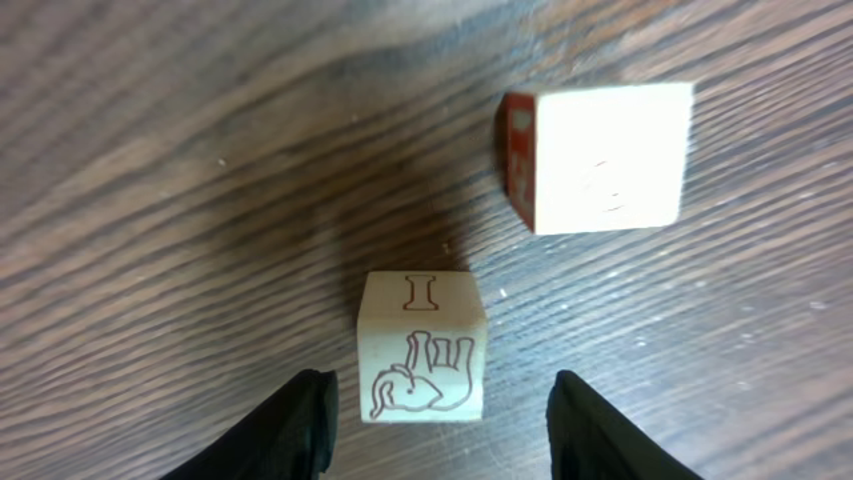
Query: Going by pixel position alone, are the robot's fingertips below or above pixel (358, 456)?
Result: above
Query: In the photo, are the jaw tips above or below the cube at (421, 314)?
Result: below
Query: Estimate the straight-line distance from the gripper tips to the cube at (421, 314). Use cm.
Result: 1.9cm
